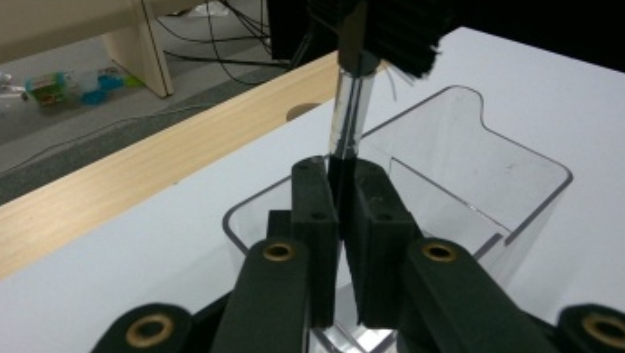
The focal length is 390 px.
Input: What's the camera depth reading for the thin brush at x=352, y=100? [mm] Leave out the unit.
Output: 89
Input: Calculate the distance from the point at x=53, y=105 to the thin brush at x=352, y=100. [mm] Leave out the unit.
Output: 1868
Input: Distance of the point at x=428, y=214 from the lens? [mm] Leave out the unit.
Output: 171
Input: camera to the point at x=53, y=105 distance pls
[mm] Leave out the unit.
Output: 1581
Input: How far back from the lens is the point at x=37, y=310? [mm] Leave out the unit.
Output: 208
